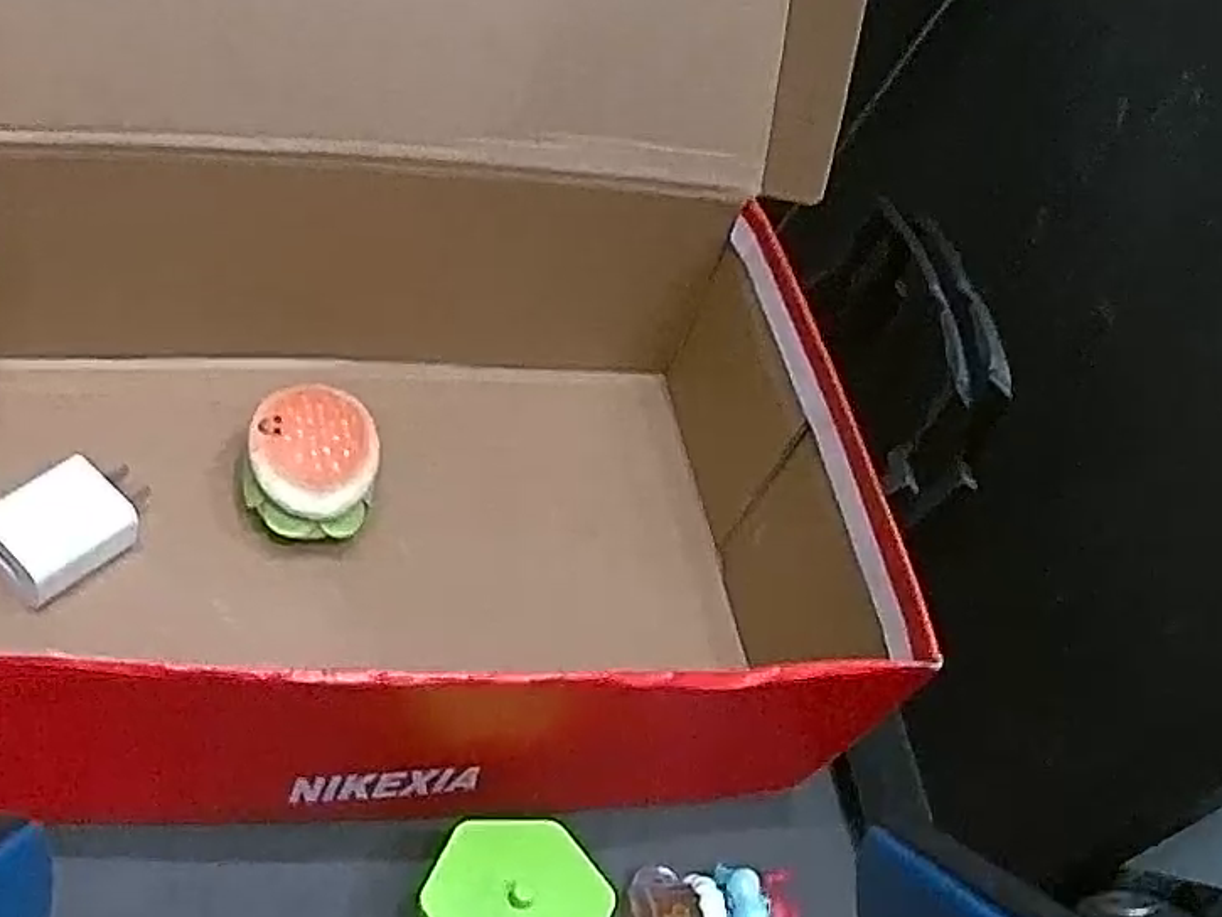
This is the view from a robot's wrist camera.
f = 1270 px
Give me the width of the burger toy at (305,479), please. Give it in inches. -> About 1.9in
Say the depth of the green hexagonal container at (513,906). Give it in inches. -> About 13.4in
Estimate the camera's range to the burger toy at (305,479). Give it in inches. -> About 17.0in
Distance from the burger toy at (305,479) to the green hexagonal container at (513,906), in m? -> About 0.167m
